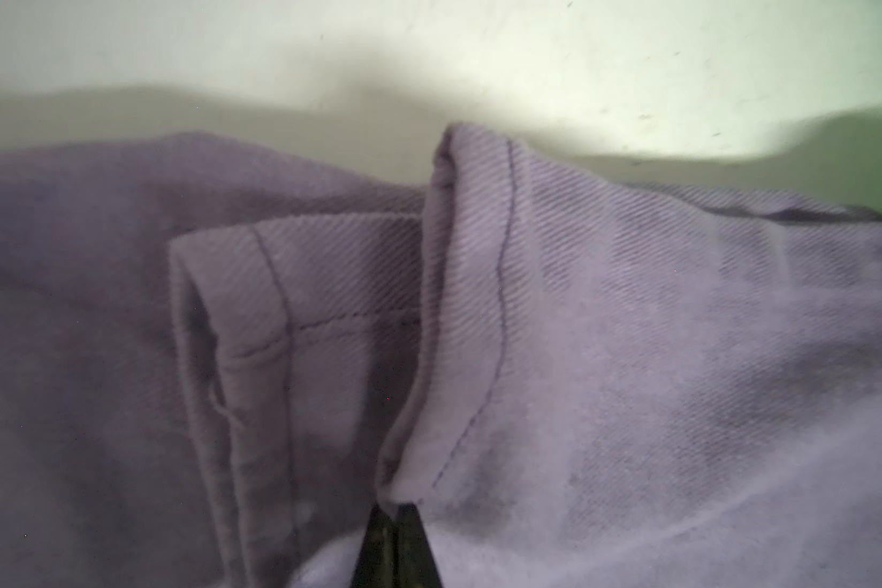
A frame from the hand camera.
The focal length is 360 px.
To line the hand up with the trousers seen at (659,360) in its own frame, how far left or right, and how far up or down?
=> Right 7.8 centimeters, up 3.0 centimeters.
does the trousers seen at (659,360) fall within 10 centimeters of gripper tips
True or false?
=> True.
